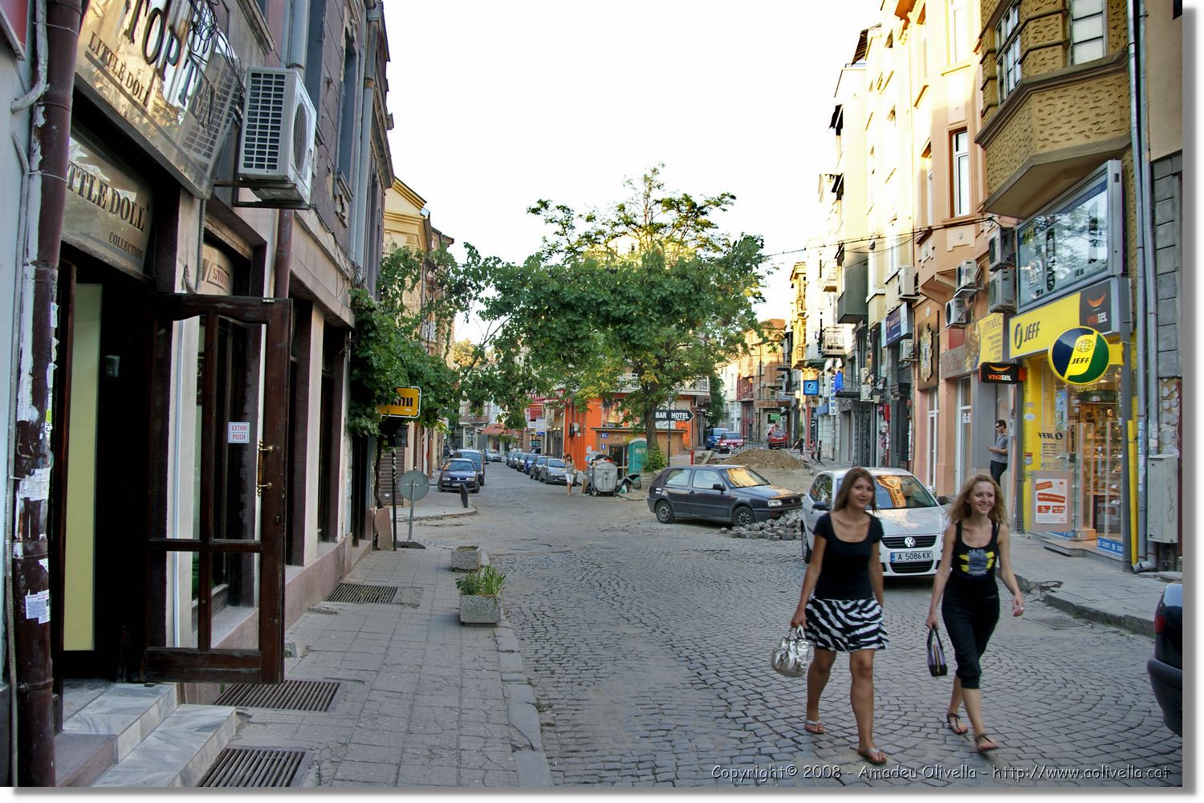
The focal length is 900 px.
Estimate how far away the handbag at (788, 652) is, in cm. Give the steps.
Endpoints: (792, 627), (792, 678)
Actual size ≈ 30.5 cm
Size in pixels = 678 - 627 = 51 px
Depth = focal length · actual size / size in pixels = 900 · 30.5 / 51 = 538.2 cm
